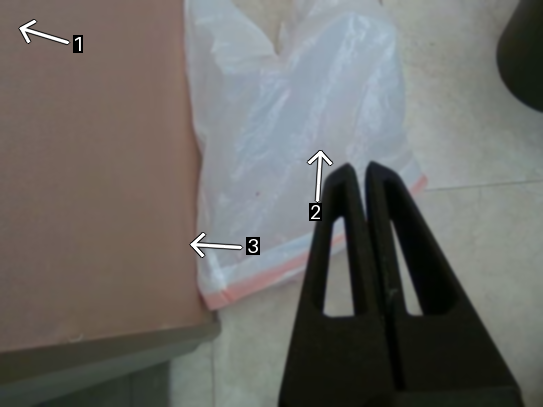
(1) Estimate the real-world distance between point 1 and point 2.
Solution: Roughly 0.360 m.
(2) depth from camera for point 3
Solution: Roughly 0.579 m.
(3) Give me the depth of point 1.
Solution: Roughly 0.296 m.
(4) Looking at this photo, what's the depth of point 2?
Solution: Roughly 0.581 m.
